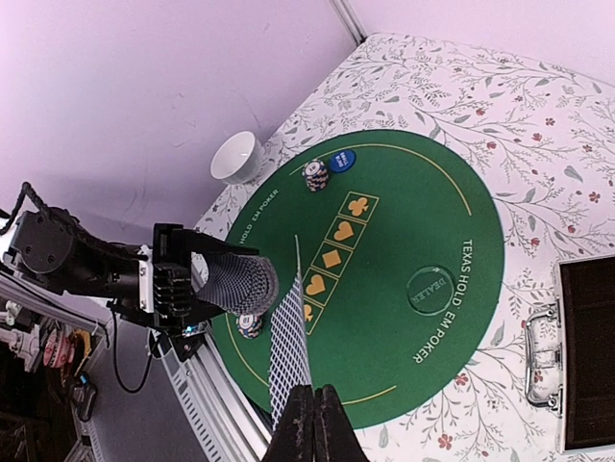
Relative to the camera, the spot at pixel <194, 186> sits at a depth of 732 millimetres.
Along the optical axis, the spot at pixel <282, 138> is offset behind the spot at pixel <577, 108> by 323 millimetres.
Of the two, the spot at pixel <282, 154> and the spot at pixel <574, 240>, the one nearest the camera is the spot at pixel <574, 240>.
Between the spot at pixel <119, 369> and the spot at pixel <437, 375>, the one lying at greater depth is the spot at pixel <119, 369>.
